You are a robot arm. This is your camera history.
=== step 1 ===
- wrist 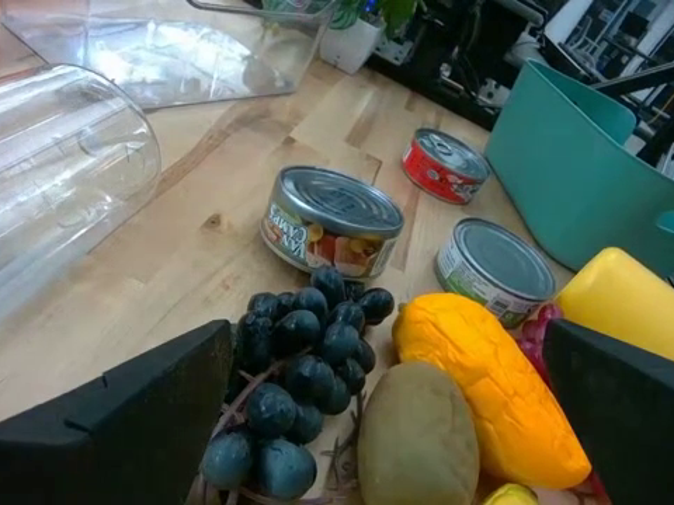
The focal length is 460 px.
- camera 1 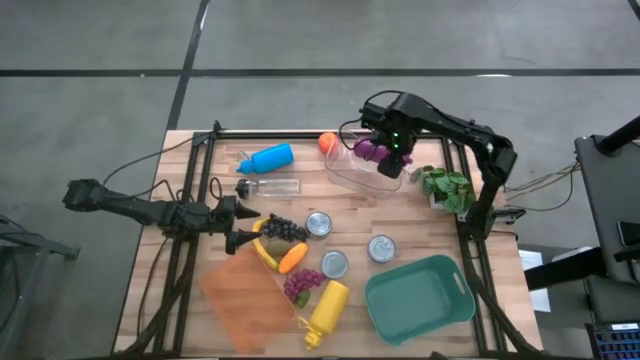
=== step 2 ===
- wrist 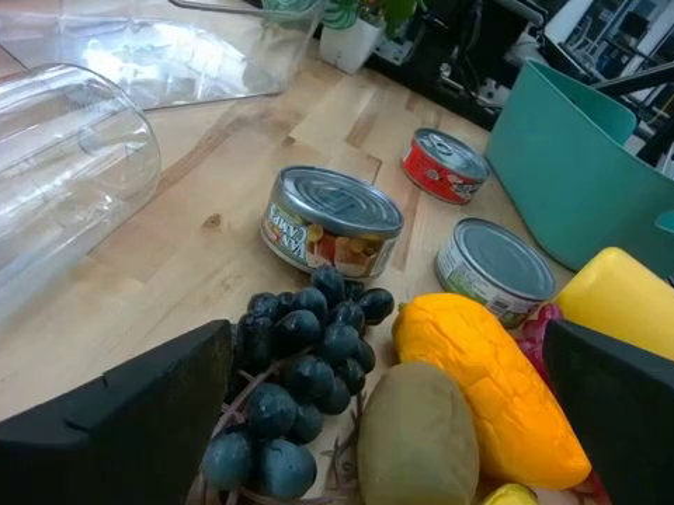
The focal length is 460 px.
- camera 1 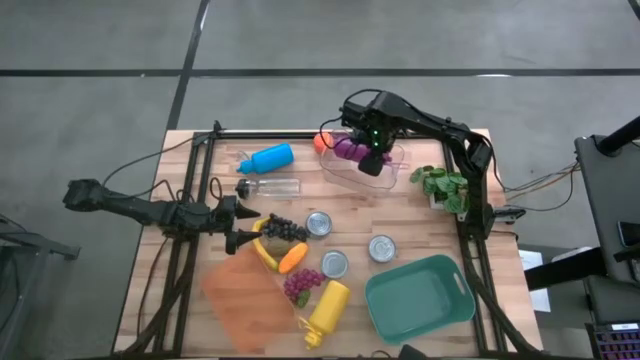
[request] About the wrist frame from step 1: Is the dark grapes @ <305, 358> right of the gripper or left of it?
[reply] left
